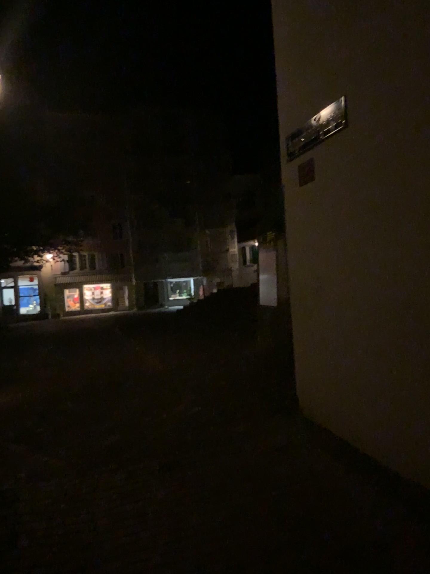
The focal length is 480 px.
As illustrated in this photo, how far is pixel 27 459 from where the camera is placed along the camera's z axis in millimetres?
3988

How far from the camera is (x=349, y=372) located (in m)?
3.38

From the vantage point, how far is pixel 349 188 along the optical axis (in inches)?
127

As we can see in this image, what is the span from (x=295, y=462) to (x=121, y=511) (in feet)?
4.27

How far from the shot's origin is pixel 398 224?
2791 millimetres

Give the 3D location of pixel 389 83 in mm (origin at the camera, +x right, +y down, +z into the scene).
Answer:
(1009, -1134, 2754)

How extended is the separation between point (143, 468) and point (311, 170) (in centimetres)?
263

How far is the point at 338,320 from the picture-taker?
3479 mm

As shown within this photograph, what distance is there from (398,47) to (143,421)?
3.86 metres

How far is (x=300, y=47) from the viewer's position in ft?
12.3

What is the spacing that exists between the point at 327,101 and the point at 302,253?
117cm

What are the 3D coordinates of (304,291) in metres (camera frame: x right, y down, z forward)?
(0.74, 0.09, 3.90)

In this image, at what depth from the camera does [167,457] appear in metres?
3.86

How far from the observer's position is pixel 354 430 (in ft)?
11.1

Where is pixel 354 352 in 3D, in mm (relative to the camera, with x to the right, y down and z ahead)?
(965, 491, 3309)

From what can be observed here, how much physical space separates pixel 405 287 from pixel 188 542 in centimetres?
191

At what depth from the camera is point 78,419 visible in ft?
16.3
